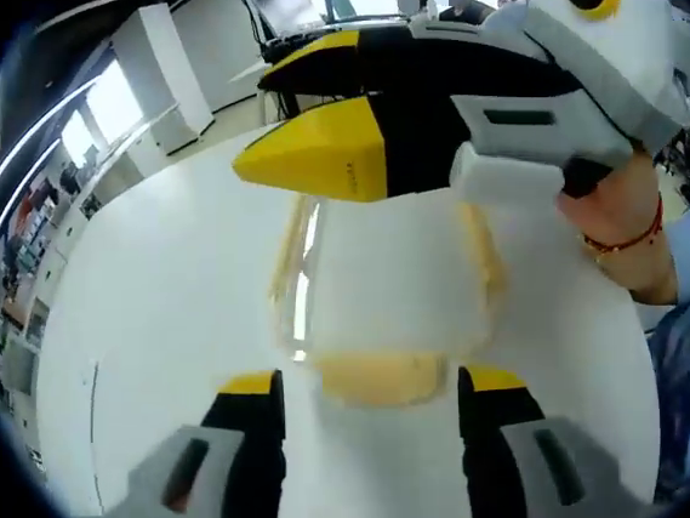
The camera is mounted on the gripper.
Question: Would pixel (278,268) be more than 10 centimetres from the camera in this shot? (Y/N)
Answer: Y.

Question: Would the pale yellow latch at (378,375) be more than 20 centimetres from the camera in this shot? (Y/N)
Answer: N.

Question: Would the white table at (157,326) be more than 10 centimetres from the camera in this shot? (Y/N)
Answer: Y.

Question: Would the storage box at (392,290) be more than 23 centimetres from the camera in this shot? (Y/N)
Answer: N.

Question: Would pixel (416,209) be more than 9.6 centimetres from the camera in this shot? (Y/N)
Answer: Y.

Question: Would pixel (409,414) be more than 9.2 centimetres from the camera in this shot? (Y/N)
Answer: Y.

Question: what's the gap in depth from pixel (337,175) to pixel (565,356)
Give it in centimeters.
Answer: 4.4

